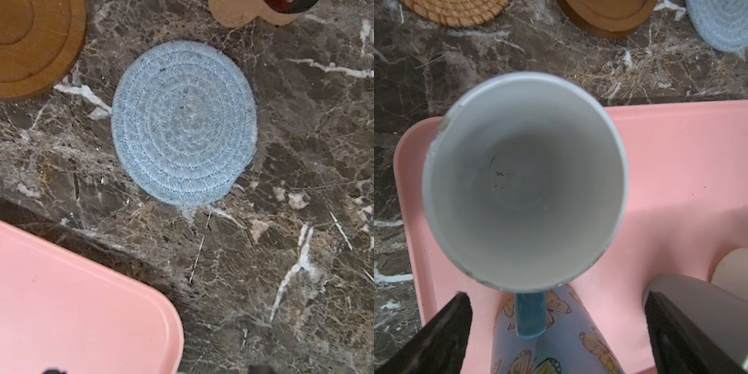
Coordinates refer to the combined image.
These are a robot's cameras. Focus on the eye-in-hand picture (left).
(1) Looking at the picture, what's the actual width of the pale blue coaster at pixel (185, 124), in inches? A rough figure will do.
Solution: about 4 inches
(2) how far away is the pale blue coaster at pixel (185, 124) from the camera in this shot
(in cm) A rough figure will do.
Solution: about 27 centimeters
